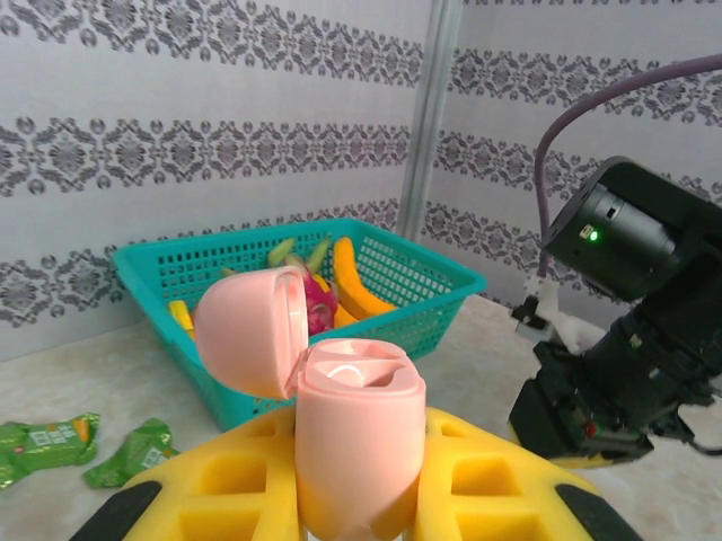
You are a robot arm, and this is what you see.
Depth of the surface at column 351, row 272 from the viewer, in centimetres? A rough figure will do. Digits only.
57

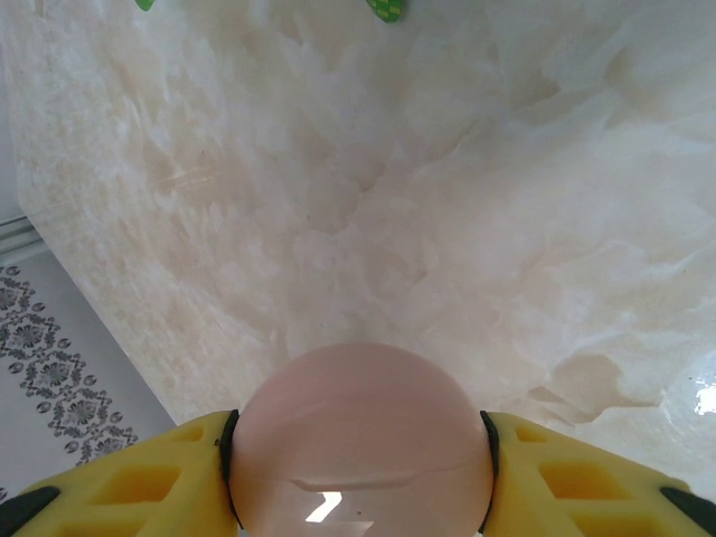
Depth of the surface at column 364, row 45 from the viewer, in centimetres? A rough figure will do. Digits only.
16

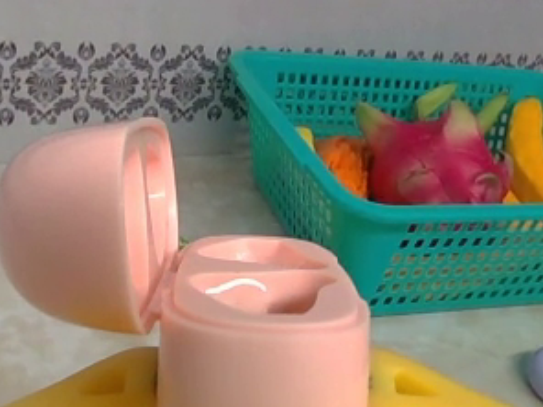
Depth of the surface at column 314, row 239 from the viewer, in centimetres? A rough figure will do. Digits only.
50

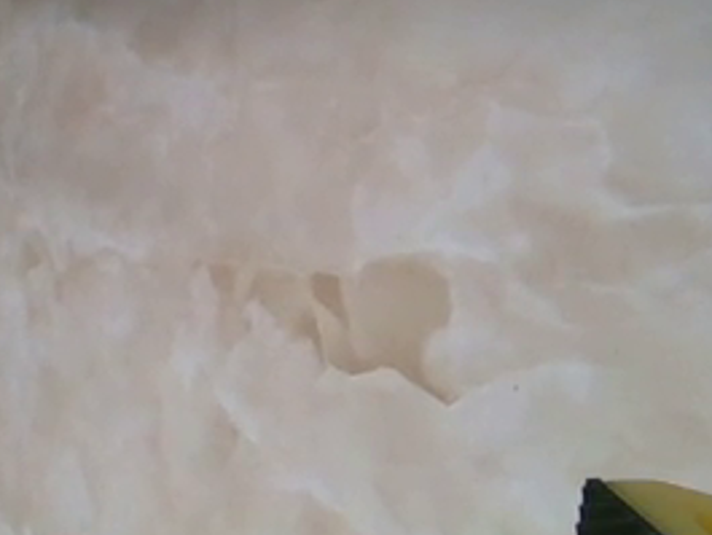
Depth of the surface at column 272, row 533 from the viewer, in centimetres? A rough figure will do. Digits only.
25

